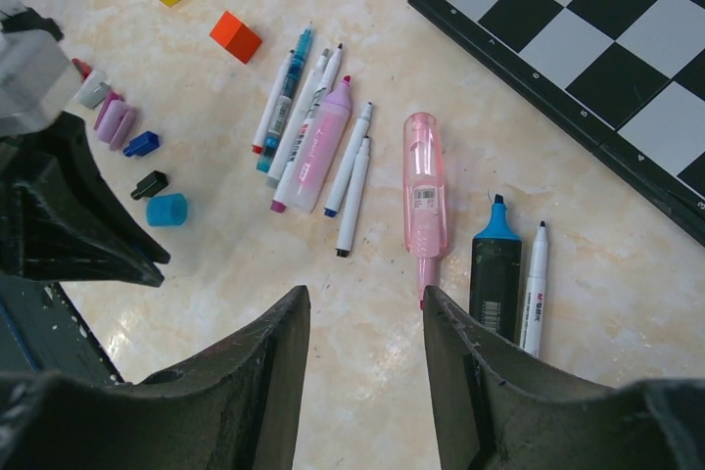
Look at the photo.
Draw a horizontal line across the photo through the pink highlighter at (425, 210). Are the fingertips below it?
Yes.
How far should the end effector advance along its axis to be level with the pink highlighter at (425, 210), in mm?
Something like 98mm.
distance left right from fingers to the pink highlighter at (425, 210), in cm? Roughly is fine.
That's 3cm right.
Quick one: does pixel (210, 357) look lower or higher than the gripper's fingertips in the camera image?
Pixel (210, 357) is lower in the camera image.
